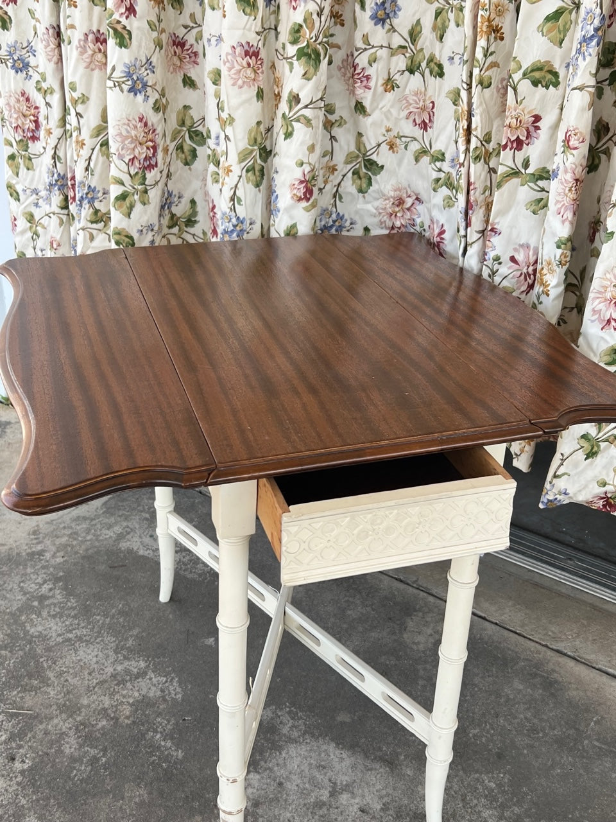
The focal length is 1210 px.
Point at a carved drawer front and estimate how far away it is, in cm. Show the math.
Location: (385, 514)
Edges: (267, 529), (511, 498)
Apparent span = √((511 − 267)² + (529 − 498)²) = 246 px
Physical span ≈ 39.0 cm
Depth = focal length × physical span / apparent span = 1210 × 39.0 / 246 = 191.8 cm
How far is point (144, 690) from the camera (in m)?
2.604
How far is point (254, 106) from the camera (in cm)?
266.4
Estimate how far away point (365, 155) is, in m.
2.807
